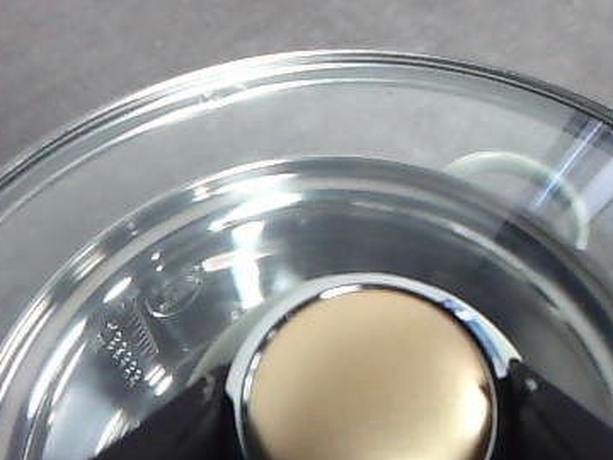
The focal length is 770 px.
From the lens, pixel (603, 26) is about 0.553 meters away.
The actual distance between pixel (610, 167) and pixel (2, 186) is close to 0.155 meters.
Comparing pixel (448, 300) with pixel (378, 261), the object at greater depth is pixel (378, 261).
The estimated depth of pixel (2, 186) from the camera is 0.192 meters.
As the crow flies, pixel (448, 300) to pixel (177, 21) is 0.497 meters.
Measured in 3D, the distance from pixel (378, 261) to pixel (542, 169) is 0.054 meters.
Taking pixel (610, 167) as the reference, pixel (177, 21) is farther away by 0.370 meters.
Relative to the camera, pixel (542, 169) sits at a depth of 0.211 meters.
